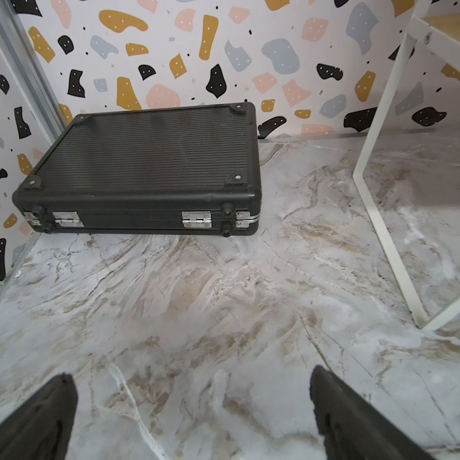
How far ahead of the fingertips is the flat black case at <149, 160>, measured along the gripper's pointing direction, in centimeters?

Approximately 26.7 cm

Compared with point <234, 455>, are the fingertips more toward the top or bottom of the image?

Top

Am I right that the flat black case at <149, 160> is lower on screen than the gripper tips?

No

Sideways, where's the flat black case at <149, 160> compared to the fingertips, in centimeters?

Left 5.6 cm

